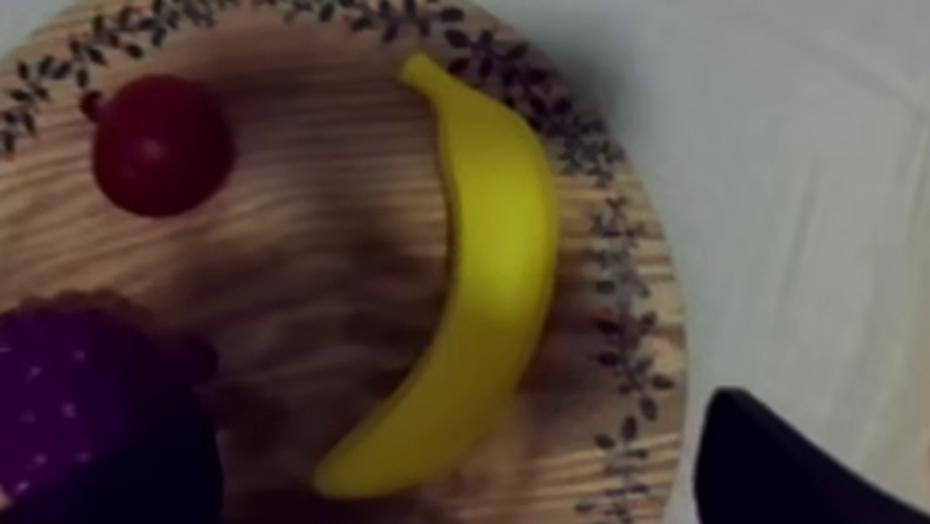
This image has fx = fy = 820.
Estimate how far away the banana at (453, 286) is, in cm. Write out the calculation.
Physical size ≈ 12.5 cm
Edge pixels: (411, 484), (494, 102)
Size in the image = sqrt((494 - 411)^2 + (484 - 102)^2) = 391 px
Distance from the camera = focal length * physical size / size in the image = 820 * 12.5 / 391 = 26.2 cm
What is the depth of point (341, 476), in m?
0.26
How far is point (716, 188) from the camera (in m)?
0.29
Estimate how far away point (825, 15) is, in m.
0.30
